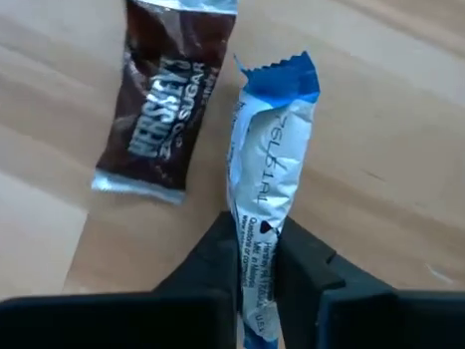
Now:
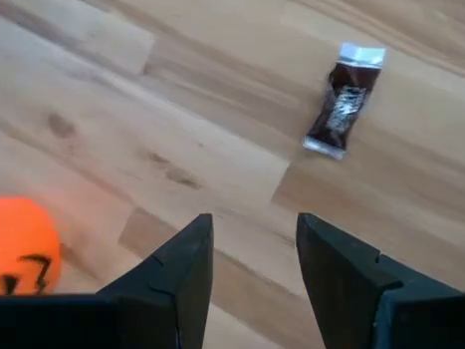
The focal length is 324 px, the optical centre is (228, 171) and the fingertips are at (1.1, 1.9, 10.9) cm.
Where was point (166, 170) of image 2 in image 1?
out of view
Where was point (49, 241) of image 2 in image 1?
out of view
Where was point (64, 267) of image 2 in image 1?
out of view
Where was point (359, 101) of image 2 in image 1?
[193, 92]
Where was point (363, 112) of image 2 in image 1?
[211, 114]
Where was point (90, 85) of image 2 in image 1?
out of view
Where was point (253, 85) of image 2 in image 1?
out of view
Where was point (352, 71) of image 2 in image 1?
[171, 20]
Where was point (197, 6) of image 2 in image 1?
out of view
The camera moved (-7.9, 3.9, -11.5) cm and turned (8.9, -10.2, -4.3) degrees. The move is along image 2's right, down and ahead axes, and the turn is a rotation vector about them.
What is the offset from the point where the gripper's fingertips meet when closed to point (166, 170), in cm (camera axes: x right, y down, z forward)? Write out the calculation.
Same point in image 1: out of view, so can't triangulate
Depth ~ 27.0 cm
Right of the camera = (x - centre x) * depth / focal length = (166 - 228) * 27.0 / 324 = -5.2 cm
Down from the camera = (y - centre y) * depth / focal length = (170 - 171) * 27.0 / 324 = -0.1 cm
Offset = (right, down, depth) - fingertips = (-5.2, -0.1, 27.0) - (1.1, 1.9, 10.9) = (-6.3, -2.0, 16.1) cm
Is that point where the fingertips would close? no
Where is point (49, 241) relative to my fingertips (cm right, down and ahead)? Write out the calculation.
Same point in image 1: out of view, so can't triangulate
Depth ~ 29.2 cm
Right of the camera ~ -16.4 cm
Down from the camera ~ 6.4 cm
Offset = (right, down, depth) - fingertips = (-16.4, 6.4, 29.2) - (1.1, 1.9, 10.9) = (-17.5, 4.5, 18.3) cm
Is that point where the fingertips would close? no
